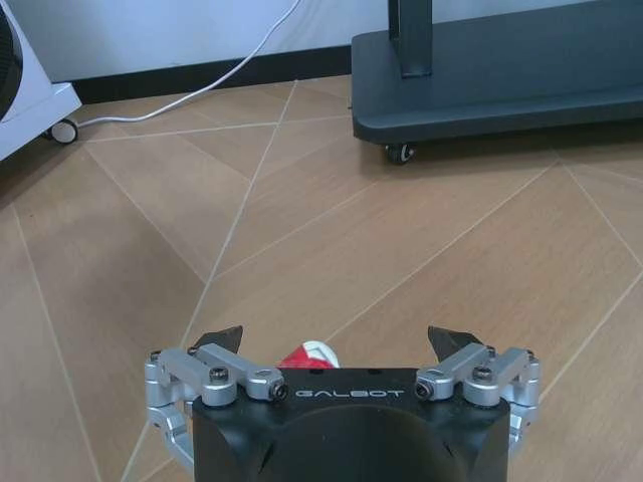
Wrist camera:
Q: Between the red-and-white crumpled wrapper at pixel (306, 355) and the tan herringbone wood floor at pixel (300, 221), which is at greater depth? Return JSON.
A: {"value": "tan herringbone wood floor"}
